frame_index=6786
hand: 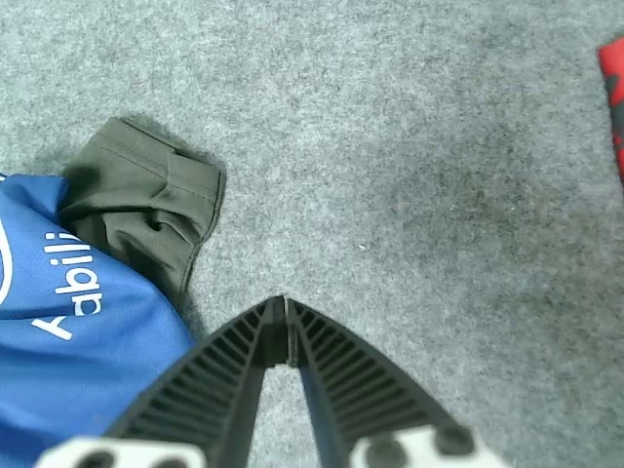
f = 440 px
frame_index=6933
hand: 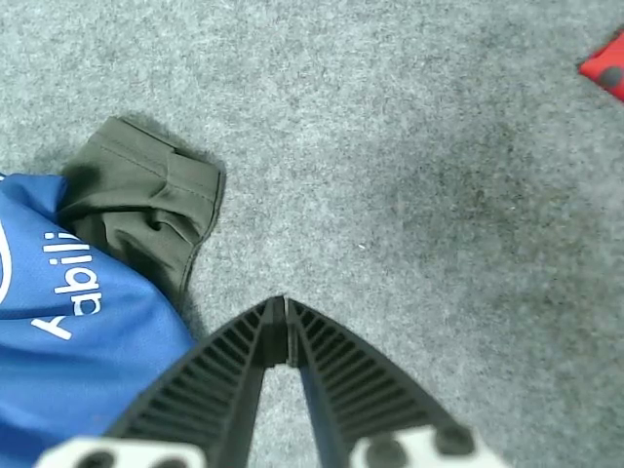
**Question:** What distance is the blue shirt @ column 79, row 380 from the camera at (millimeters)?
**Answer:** about 197 millimeters

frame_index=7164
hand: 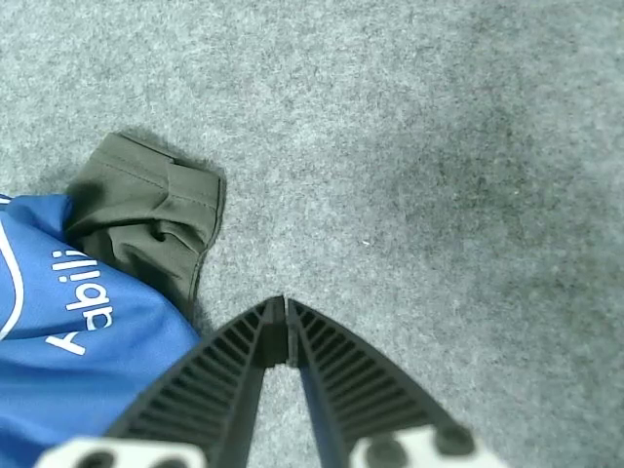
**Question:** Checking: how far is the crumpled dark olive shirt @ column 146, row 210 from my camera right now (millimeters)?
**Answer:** about 224 millimeters

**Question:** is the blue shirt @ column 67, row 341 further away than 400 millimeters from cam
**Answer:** no

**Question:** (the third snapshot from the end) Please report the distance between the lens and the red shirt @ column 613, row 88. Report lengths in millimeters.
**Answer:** about 204 millimeters

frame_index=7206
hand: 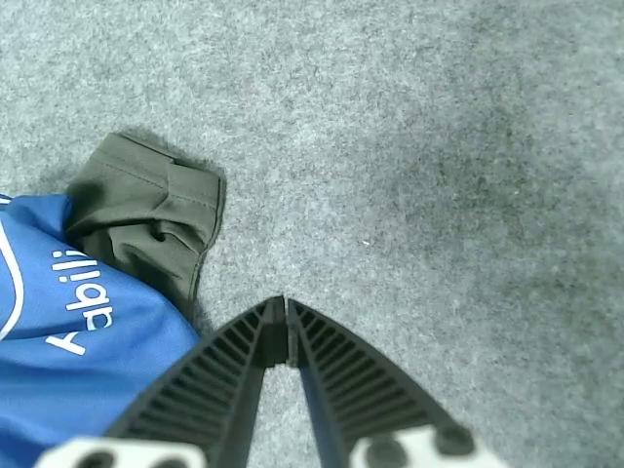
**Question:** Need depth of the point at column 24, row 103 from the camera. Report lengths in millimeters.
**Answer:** about 263 millimeters

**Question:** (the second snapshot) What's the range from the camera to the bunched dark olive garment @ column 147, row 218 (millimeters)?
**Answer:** about 219 millimeters

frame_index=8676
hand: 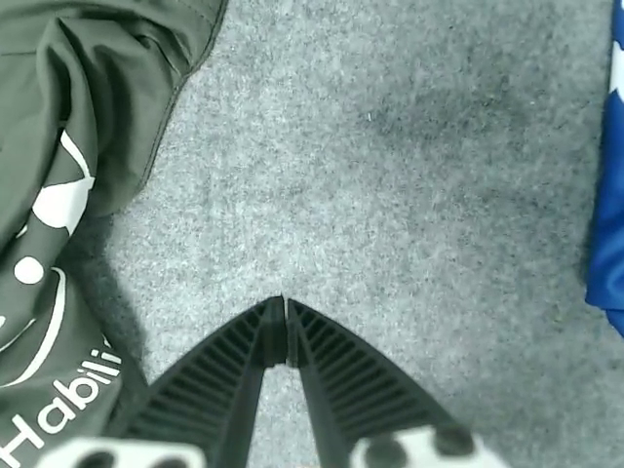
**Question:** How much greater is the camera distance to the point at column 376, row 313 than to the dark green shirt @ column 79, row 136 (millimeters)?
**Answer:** about 51 millimeters

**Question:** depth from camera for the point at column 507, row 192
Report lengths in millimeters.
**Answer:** about 210 millimeters

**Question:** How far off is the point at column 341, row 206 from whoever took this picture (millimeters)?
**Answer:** about 213 millimeters

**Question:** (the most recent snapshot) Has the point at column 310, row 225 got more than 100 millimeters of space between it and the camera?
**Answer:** yes

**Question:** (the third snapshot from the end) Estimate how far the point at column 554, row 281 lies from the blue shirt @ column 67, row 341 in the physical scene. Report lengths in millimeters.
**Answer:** about 225 millimeters

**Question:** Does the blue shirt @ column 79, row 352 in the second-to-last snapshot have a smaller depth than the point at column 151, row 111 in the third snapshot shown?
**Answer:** yes

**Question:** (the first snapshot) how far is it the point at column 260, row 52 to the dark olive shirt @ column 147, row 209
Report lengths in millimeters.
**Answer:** about 102 millimeters

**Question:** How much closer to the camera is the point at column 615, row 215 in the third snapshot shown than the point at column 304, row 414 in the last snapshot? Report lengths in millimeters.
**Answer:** 35 millimeters

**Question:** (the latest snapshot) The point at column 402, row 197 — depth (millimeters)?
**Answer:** about 211 millimeters

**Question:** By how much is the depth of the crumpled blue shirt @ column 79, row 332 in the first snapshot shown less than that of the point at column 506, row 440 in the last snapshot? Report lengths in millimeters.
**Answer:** 39 millimeters

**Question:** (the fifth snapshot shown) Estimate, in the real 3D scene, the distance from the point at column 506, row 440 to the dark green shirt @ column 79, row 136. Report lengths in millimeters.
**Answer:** about 256 millimeters

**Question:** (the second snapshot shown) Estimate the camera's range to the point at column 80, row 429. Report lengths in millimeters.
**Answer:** about 200 millimeters

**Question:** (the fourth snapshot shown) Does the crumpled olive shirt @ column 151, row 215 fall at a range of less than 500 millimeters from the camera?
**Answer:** yes

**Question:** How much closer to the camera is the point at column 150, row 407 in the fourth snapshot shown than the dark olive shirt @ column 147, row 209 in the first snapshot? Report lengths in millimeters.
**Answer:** 136 millimeters

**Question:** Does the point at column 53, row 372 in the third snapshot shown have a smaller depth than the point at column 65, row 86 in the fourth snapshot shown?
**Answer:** yes

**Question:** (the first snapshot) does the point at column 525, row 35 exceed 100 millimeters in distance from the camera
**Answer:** yes

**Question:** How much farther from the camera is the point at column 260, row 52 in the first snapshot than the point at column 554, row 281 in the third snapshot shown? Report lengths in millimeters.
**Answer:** 33 millimeters

